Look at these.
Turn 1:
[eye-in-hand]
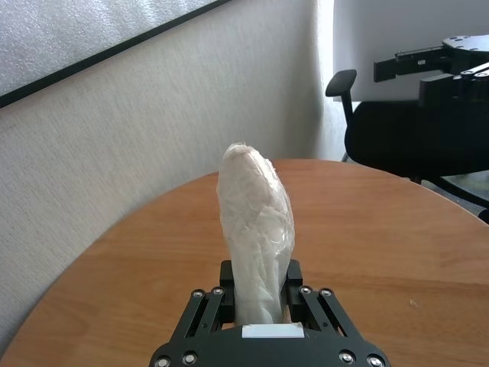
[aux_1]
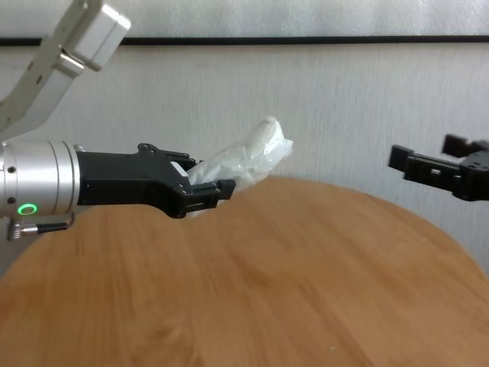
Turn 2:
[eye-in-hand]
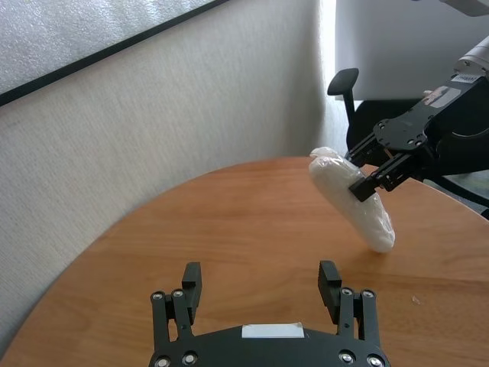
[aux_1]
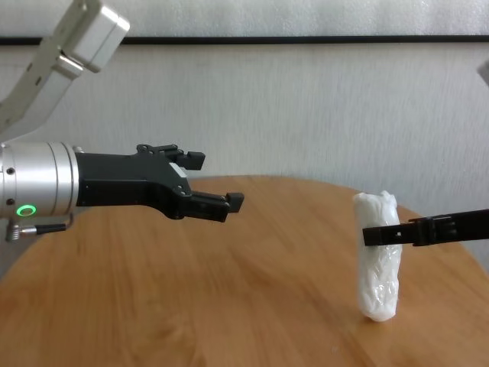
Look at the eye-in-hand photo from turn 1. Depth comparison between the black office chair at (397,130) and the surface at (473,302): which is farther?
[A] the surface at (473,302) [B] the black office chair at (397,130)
B
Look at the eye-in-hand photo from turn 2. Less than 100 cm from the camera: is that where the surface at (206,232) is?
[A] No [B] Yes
B
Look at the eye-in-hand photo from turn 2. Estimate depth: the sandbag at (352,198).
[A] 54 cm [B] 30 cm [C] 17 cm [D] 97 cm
B
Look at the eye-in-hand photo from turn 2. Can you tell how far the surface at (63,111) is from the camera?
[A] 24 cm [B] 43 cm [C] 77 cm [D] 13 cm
B
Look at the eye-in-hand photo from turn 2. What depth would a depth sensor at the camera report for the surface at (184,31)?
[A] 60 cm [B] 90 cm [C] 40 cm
A
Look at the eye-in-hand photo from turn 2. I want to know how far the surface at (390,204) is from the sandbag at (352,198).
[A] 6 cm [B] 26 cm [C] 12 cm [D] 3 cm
C
